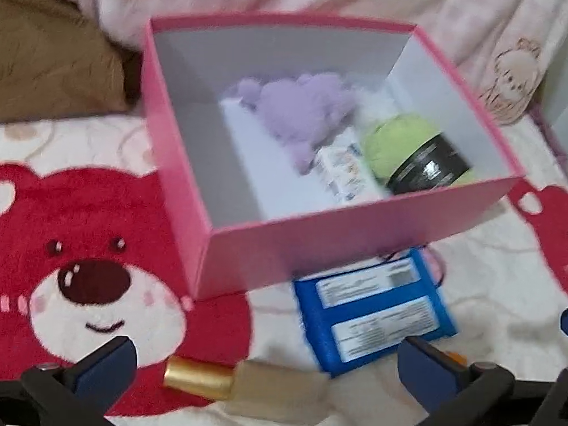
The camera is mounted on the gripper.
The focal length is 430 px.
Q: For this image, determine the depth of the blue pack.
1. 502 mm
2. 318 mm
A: 2
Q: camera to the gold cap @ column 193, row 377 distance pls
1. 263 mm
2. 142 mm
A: 1
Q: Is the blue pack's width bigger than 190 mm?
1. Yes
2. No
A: 2
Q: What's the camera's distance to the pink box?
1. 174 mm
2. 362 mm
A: 2
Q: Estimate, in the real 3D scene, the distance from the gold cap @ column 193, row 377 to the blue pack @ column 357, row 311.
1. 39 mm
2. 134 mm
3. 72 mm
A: 2
